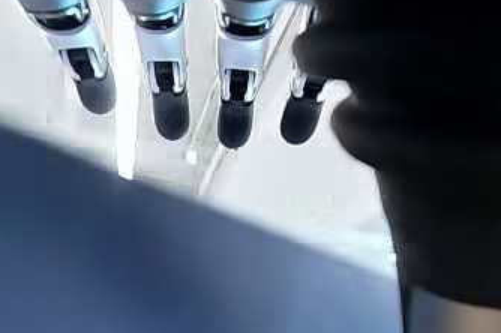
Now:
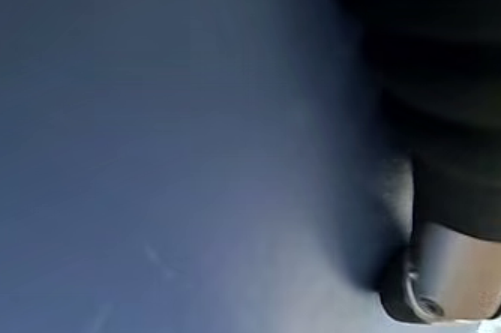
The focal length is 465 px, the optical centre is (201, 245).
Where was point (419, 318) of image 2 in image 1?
on the gripper
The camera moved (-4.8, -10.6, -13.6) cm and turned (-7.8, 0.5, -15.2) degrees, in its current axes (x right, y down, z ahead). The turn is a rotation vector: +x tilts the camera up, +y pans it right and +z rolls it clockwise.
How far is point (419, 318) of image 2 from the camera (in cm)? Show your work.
Match in image 1: it moves with the camera, so can't triangulate
Depth ≈ 9.2 cm
